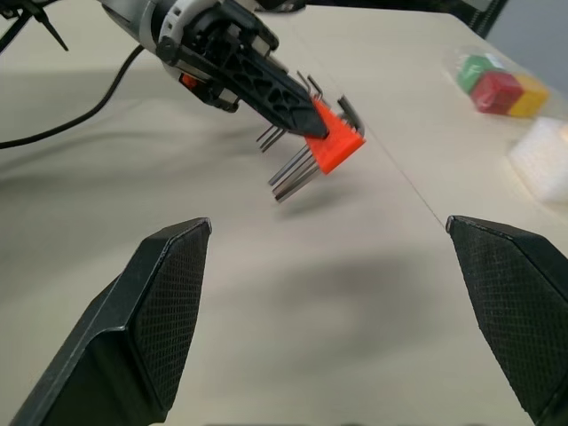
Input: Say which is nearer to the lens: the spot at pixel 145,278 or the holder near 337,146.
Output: The spot at pixel 145,278.
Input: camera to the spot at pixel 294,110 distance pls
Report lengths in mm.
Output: 222 millimeters.
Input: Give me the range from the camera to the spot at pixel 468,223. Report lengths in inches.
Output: 3.6 inches.
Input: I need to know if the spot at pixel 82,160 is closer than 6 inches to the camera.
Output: No.
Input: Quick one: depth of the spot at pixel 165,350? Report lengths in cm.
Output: 6.9 centimeters.
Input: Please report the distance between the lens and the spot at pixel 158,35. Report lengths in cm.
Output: 21.9 centimeters.
